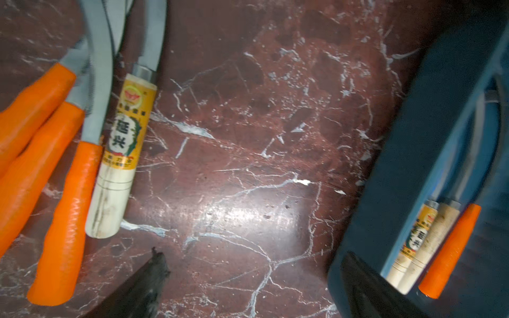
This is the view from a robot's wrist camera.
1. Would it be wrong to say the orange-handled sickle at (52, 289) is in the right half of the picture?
yes
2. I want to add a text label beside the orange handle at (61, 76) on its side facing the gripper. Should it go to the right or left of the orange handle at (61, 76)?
right
